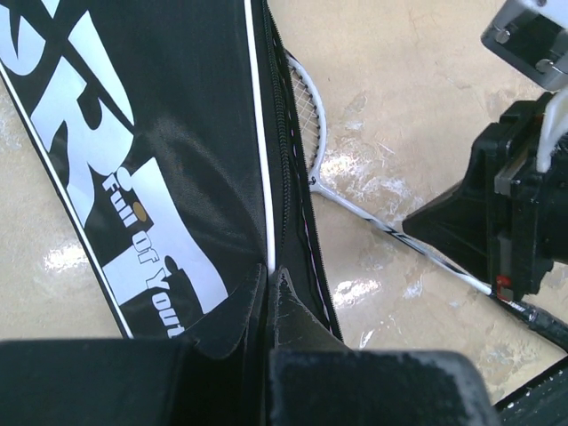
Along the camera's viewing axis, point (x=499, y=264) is 8 inches out.
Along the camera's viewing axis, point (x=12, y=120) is 11 inches out.
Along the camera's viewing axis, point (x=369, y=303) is 13 inches out.
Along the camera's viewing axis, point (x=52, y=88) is 9 inches out.
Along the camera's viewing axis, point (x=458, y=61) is 15 inches out.
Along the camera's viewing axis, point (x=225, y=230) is 6 inches out.
